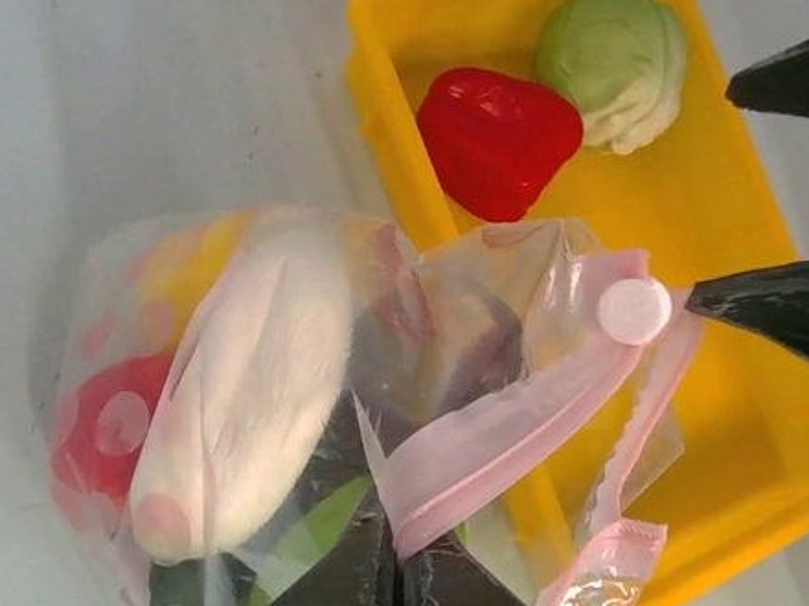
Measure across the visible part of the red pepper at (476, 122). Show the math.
Real span ~ 8.6 cm
Opposite edges: (430, 85), (549, 181)
Span in pixels = sqrt((549 - 430)**2 + (181 - 85)**2) = 153 px
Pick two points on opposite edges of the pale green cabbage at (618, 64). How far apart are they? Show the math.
Real span ~ 8.3 cm
Opposite edges: (569, 100), (680, 20)
Span in pixels = sqrt((680 - 569)**2 + (100 - 20)**2) = 137 px
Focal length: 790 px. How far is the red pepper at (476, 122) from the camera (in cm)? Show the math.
Distance = focal length * real span / span in pixels = 790 * 8.6 / 153 = 44.4 cm
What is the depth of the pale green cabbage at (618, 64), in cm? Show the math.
Distance = focal length * real span / span in pixels = 790 * 8.3 / 137 = 47.9 cm
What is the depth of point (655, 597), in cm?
41.9
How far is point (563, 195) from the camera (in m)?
0.517
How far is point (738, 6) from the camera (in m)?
0.631
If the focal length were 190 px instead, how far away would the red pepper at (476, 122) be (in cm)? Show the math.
Distance = focal length * real span / span in pixels = 190 * 8.6 / 153 = 10.7 cm
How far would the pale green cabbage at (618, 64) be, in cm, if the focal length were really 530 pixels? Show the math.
Distance = focal length * real span / span in pixels = 530 * 8.3 / 137 = 32.1 cm
